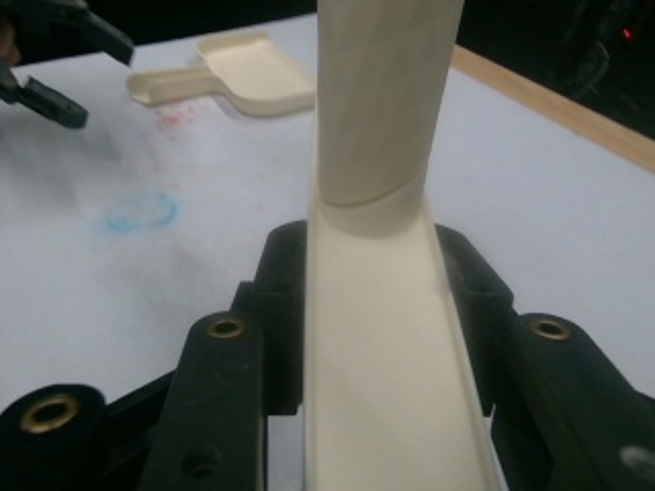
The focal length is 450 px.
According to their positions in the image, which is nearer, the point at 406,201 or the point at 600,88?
the point at 406,201

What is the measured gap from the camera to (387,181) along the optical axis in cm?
9.1

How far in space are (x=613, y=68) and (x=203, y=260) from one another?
191.4cm

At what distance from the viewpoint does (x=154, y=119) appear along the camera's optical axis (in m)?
0.413

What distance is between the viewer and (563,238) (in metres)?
0.324

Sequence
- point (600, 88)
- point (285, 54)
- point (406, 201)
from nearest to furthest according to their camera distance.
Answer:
point (406, 201)
point (285, 54)
point (600, 88)

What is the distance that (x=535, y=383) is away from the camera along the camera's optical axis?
0.203ft

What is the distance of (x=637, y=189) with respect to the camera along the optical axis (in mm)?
370

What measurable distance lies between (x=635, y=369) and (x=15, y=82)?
420mm

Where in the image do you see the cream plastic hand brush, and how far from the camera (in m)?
[383,338], 0.079 m

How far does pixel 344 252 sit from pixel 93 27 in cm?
34.5

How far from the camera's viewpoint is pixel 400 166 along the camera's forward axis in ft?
0.291

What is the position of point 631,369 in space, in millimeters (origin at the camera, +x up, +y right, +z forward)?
(-70, 171, 249)

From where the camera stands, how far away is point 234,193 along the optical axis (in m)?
0.342

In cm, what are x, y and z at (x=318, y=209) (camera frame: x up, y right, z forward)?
(0.8, -0.2, 10.2)

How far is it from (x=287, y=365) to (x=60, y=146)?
38.5 cm

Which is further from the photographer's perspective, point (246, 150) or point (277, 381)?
point (246, 150)

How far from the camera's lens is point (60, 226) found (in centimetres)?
30.9
